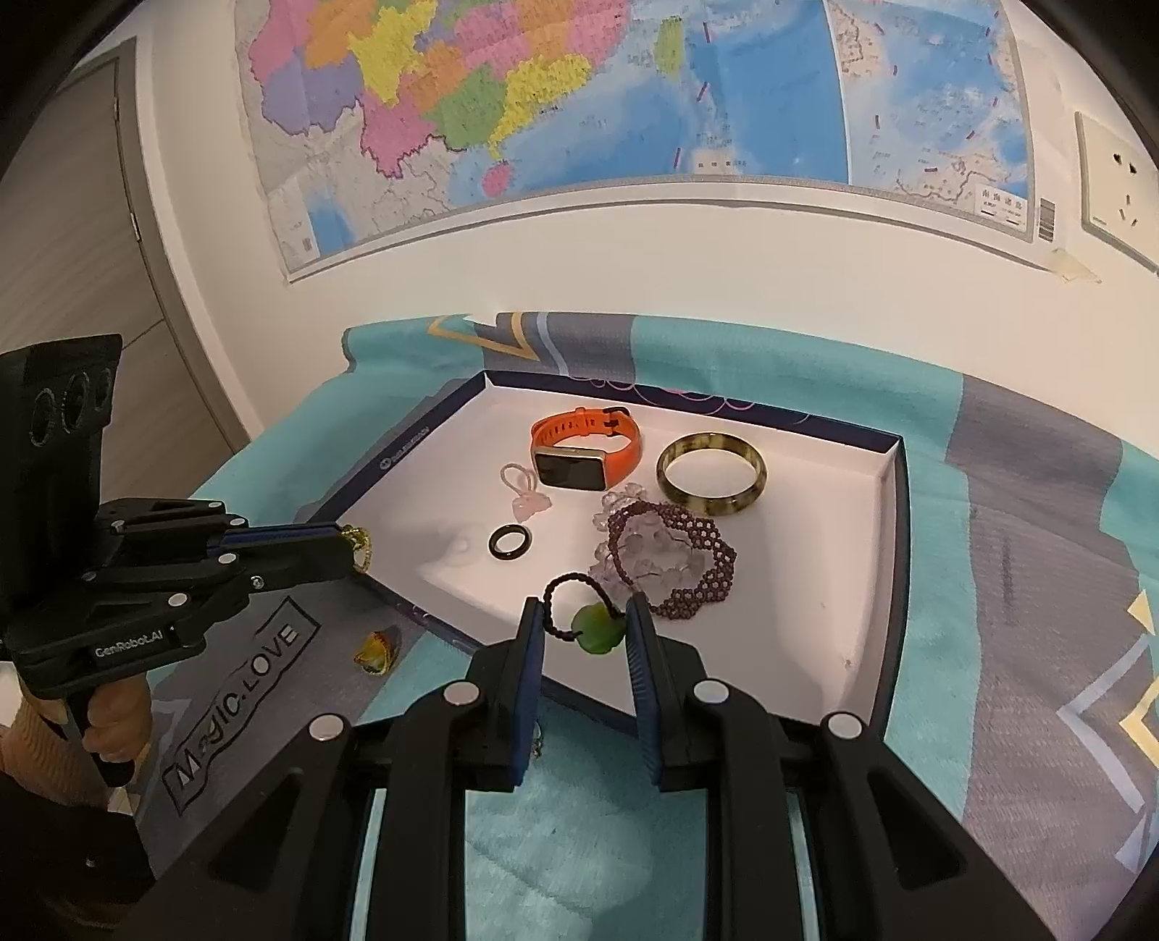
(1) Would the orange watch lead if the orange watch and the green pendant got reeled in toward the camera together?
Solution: No.
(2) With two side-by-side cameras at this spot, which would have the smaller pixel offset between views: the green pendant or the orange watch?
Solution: The orange watch.
